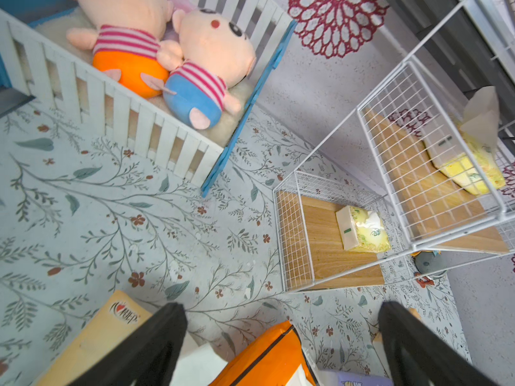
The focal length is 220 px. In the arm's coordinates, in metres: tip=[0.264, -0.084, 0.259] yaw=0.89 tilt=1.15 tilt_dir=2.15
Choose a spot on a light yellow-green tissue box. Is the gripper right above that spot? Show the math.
Light yellow-green tissue box: pixel (361, 225)
Going straight down, the gripper lands at: (172, 333)
Error right in the picture ≈ 0.334 m
Error up in the picture ≈ 0.197 m
Picture right, in the arm's axes = (cos(yaw), sin(yaw)) = (cos(0.89), sin(0.89)) = (0.629, 0.777)
Picture up, in the arm's axes = (-sin(yaw), cos(yaw)) = (-0.777, 0.629)
Move = error right * picture right + error up * picture up = 0.334 * (0.629, 0.777) + 0.197 * (-0.777, 0.629) = (0.057, 0.383) m
Target = tip + move = (0.264, -0.084) + (0.057, 0.383) = (0.321, 0.299) m
Distance to move = sqrt(0.057^2 + 0.383^2) = 0.387 m
Lined up (within 0.02 m)? 0.387 >= 0.02, so no
